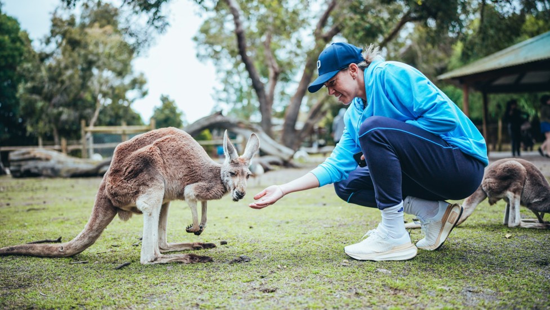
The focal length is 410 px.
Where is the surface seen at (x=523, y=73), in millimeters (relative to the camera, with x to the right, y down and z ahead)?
(6414, -2111, 10508)

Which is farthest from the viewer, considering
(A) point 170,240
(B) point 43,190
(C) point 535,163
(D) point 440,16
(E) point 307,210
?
(D) point 440,16

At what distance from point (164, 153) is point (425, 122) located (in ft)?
4.66

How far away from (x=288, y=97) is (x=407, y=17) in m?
22.8

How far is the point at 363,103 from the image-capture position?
2.22 meters

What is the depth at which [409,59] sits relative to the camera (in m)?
20.5

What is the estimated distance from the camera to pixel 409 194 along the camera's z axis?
2154 mm

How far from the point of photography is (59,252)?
7.48 ft

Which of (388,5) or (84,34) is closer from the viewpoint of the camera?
(388,5)

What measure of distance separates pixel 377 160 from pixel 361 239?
812 millimetres

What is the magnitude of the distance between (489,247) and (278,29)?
38.0 feet

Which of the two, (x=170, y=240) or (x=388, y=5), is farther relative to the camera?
(x=388, y=5)

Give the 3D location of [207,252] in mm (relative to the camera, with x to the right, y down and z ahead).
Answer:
(-399, 573, 2391)

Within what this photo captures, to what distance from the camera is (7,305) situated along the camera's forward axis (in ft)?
5.18

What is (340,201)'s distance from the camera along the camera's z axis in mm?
4727

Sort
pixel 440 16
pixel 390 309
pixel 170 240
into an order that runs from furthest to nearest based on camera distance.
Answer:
pixel 440 16 > pixel 170 240 > pixel 390 309

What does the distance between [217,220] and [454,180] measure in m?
2.15

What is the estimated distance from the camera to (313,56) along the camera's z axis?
11.0 m

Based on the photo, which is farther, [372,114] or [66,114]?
[66,114]

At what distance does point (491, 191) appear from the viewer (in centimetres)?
282

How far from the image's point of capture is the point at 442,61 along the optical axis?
21.8 metres

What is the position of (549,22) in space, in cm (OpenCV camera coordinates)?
(845, -408, 1252)

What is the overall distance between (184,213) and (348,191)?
89.8 inches
